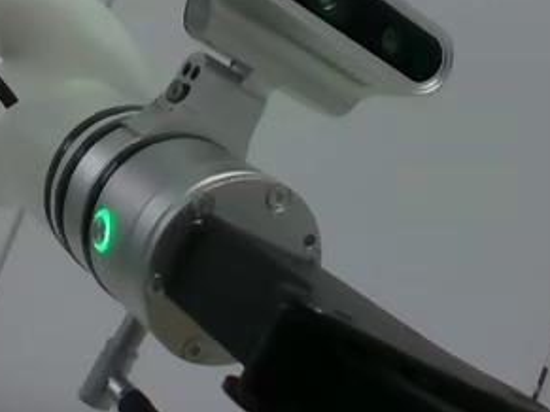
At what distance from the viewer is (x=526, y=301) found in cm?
93.5

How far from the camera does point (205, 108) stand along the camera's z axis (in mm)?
414

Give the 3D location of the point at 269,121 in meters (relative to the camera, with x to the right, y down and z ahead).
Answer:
(-0.004, -0.064, 0.862)

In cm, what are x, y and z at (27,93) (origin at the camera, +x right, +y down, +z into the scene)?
(-9.6, -4.4, 44.2)

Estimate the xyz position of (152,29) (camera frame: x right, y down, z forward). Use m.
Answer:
(-0.090, -0.129, 0.829)

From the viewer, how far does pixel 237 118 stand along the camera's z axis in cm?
42.1

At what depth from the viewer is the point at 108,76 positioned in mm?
449

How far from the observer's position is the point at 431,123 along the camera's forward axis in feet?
2.934

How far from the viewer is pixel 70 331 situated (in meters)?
0.847

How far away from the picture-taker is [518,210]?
3.028 ft

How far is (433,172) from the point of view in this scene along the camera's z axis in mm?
901

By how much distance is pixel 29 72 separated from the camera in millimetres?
443
